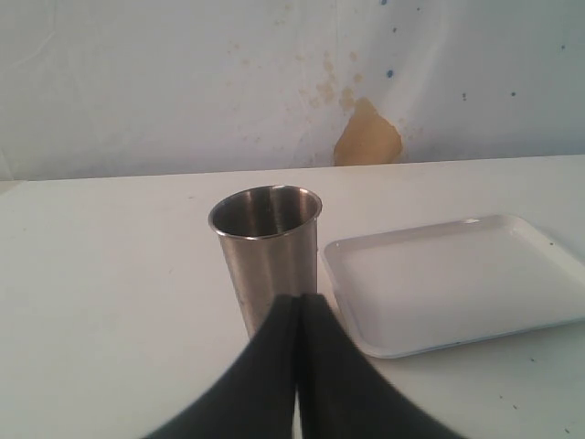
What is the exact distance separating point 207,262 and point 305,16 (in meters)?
0.381

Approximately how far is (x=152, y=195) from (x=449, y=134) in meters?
0.463

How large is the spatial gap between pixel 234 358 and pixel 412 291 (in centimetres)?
17.3

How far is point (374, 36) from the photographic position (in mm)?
649

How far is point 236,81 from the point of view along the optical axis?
68.5 cm

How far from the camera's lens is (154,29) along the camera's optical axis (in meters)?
0.648

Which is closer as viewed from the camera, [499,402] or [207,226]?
[499,402]

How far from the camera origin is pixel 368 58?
0.664 meters

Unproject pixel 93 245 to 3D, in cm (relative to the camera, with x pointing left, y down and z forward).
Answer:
(23.2, 5.5, 53.5)

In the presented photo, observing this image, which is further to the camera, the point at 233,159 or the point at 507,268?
the point at 233,159

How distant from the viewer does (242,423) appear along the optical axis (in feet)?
0.204

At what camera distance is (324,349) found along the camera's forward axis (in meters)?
0.086

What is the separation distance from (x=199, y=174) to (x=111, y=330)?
1.161ft

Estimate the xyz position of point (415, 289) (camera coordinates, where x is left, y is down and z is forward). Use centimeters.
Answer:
(-11.6, 8.4, 42.1)

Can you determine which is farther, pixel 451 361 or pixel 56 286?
pixel 56 286

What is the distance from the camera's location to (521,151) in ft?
2.362

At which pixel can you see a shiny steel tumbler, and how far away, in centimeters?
(265,247), 30.3 centimeters

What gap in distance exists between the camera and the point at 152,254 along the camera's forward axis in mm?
507
